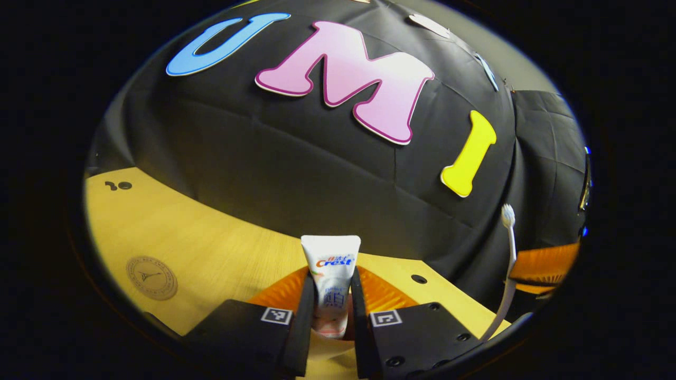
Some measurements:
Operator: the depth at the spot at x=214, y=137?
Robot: About 0.274m.
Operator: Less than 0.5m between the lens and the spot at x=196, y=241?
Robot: Yes.
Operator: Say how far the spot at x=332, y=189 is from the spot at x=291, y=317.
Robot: About 0.316m.
